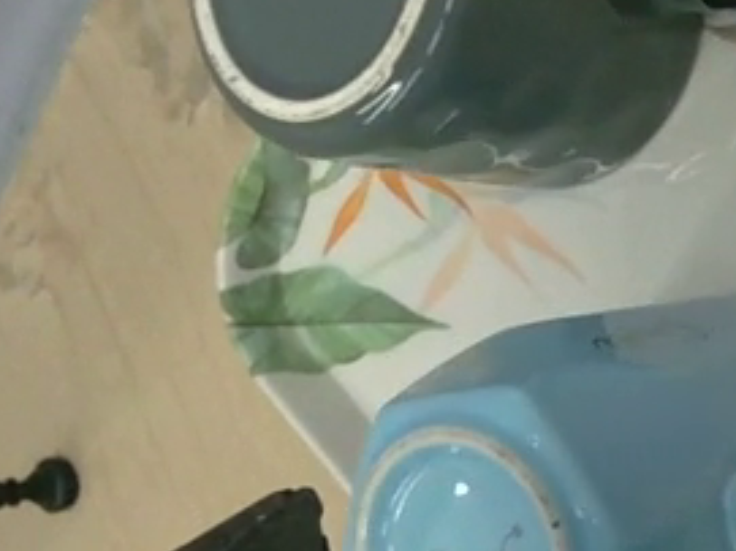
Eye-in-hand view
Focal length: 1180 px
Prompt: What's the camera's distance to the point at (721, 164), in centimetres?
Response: The depth of the point at (721, 164) is 28.0 cm.

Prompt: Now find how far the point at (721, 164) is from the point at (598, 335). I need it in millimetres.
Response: Measured point to point, the point at (598, 335) and the point at (721, 164) are 88 mm apart.

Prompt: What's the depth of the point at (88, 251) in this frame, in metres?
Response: From the viewpoint of this photo, the point at (88, 251) is 0.455 m away.

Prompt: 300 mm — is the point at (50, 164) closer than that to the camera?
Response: nope

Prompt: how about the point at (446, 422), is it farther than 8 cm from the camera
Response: yep

